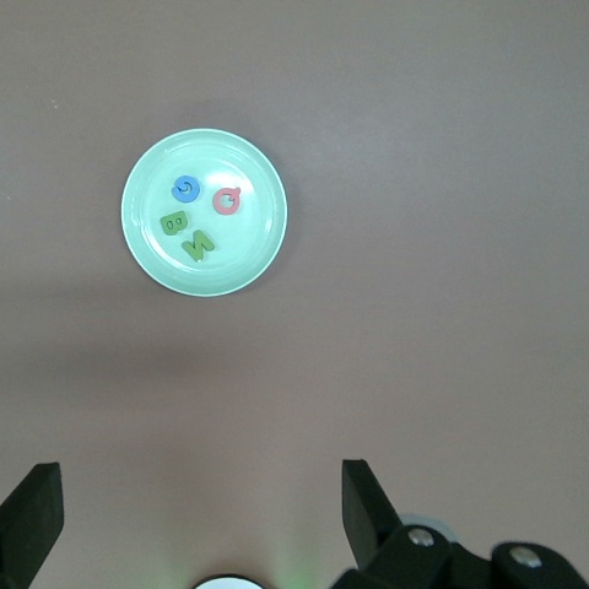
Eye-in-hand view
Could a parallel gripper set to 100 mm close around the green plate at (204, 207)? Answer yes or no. No.
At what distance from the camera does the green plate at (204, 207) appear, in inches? 23 in.
